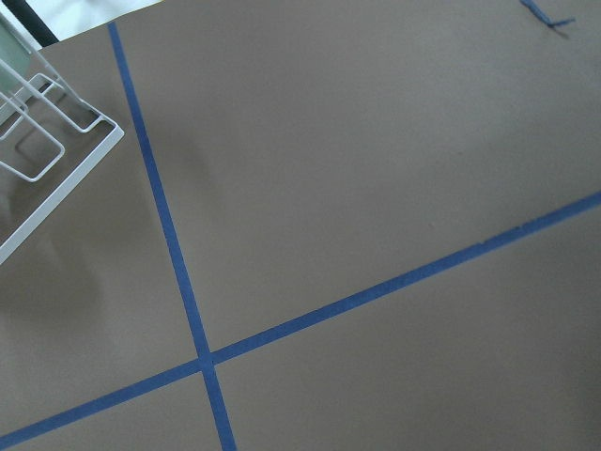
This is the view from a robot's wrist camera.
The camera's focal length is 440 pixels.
Q: how about the point at x=520, y=409, is it farther than 200 millimeters from the camera
(Y/N)
A: Y
Q: What's the distance from my viewpoint to the point at x=557, y=396 in millimetres?
A: 299
Q: How far away from the viewer does the point at x=418, y=269 sit in millimetres?
A: 344
Q: Guess how far the point at x=8, y=166 is from the lens. (in millimetres)
A: 389
Q: Check: the point at x=45, y=82 nearer than 1000 millimeters to camera? (Y/N)
A: Y
Q: Does the point at x=500, y=159 lie beyond 200 millimeters of the camera? (Y/N)
A: Y
Q: how far away is the point at x=449, y=195 from the camera in this shot
(in millimetres)
A: 364
Q: Based on this photo, what's the distance between the point at x=8, y=166 and the point at x=45, y=82 in millimetres?
A: 128
